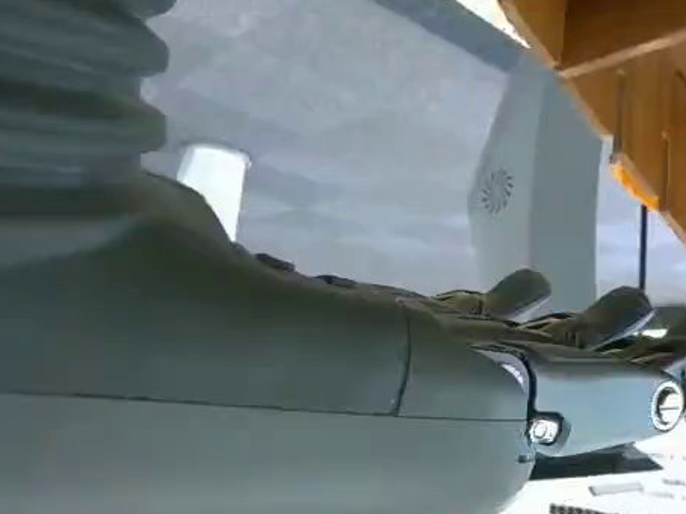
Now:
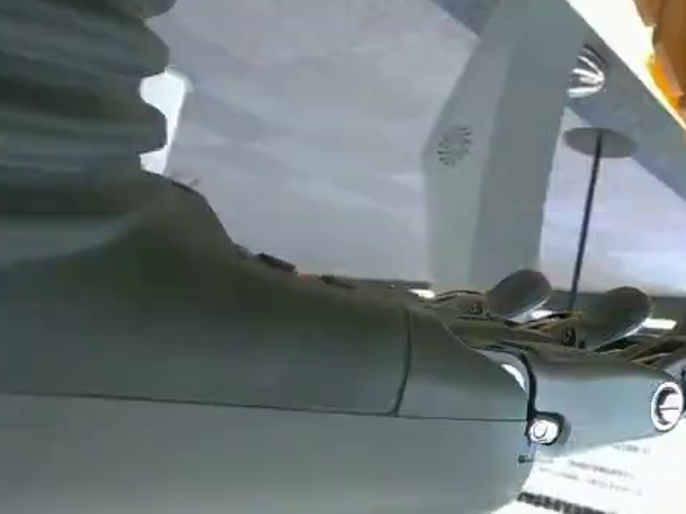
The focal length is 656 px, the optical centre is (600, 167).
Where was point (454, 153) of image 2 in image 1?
[497, 198]
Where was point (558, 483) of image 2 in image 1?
[655, 503]
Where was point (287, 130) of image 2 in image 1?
[344, 190]
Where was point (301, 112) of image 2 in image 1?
[354, 171]
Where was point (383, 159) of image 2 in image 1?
[438, 205]
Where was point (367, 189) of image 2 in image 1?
[428, 235]
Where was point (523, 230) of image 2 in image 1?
[576, 260]
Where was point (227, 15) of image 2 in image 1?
[272, 91]
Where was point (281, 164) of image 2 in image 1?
[343, 221]
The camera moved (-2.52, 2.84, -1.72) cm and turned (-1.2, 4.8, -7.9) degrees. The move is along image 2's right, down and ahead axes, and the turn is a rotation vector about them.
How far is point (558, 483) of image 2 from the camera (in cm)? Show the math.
Same point in image 1: (655, 503)
Lens distortion: small
With the camera's turn undone = (655, 503) rotated by (1.2, -4.8, 7.9) degrees = (555, 486)
Parallax in x = 555 - 558 = -3 px, too small to triangulate
Estimated depth ≈ 520.7 cm
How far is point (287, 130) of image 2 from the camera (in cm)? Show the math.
Same point in image 1: (344, 190)
Lens distortion: small
With the camera's turn undone = (344, 190) rotated by (1.2, -4.8, 7.9) degrees = (279, 136)
Parallax in x = 279 - 287 = -8 px, too small to triangulate
Estimated depth ≈ 306.7 cm
